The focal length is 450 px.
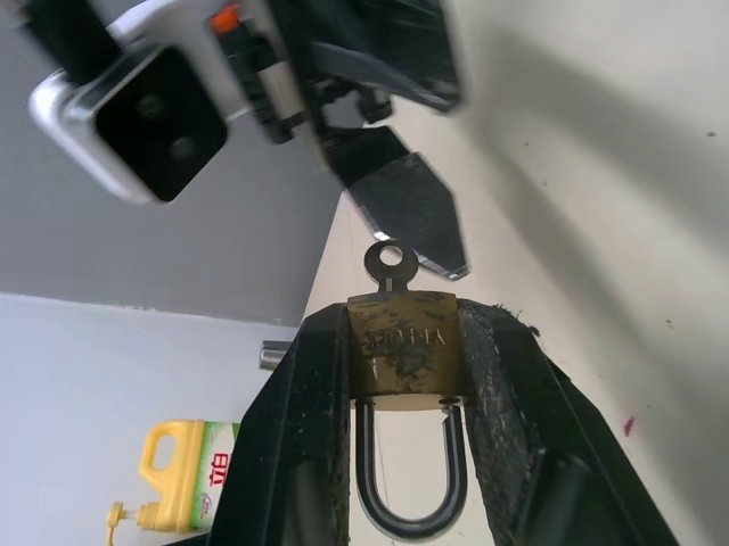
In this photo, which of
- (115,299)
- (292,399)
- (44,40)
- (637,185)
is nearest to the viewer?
(292,399)

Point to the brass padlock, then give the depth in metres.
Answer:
(403,346), 0.088 metres

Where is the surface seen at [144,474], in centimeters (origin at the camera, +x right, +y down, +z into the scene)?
(-27.7, 25.2, 55.8)

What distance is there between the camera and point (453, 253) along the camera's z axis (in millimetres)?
132

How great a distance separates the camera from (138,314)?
79.9cm

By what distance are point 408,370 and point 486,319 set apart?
0.02 metres

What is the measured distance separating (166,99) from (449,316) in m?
0.11

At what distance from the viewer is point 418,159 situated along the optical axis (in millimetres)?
153

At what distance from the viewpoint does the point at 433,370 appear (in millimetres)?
85

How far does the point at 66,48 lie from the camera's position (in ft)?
0.38

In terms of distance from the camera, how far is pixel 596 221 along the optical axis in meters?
0.16

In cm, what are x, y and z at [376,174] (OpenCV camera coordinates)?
(0.4, -3.4, 15.1)

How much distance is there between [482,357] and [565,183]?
12.5 cm

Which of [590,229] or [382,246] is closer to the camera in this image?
[382,246]

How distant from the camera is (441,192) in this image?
14.4 centimetres

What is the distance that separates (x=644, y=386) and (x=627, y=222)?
52 millimetres

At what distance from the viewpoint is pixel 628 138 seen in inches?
5.83

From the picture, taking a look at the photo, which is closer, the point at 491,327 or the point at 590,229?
the point at 491,327
